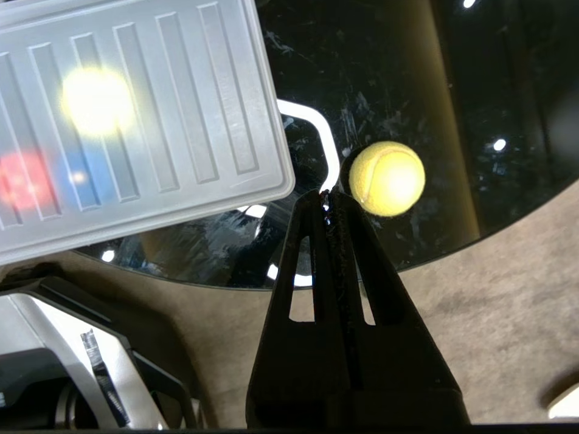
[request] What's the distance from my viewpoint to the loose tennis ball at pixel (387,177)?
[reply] The camera is separated from the loose tennis ball at pixel (387,177) by 13 in.
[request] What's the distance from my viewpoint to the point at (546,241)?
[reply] The camera is separated from the point at (546,241) by 34 in.
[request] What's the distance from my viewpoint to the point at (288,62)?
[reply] The camera is separated from the point at (288,62) by 14 in.
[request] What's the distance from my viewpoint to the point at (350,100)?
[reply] The camera is separated from the point at (350,100) by 15 in.
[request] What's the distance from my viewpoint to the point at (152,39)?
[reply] The camera is separated from the point at (152,39) by 12 in.
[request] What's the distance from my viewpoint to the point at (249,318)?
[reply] The camera is separated from the point at (249,318) by 33 in.
